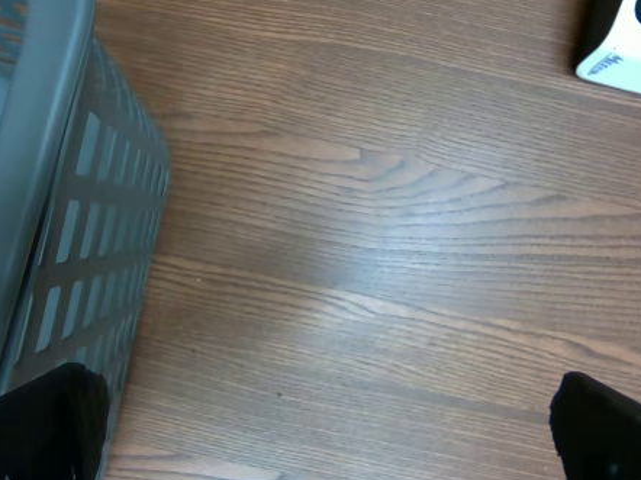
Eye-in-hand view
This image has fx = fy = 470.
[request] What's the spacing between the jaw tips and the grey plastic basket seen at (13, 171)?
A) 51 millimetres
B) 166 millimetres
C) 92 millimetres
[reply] C
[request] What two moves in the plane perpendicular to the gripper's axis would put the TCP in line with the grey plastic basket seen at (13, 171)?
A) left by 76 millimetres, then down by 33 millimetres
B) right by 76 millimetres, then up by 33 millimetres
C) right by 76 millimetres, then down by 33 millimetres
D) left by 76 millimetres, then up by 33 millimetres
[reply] D
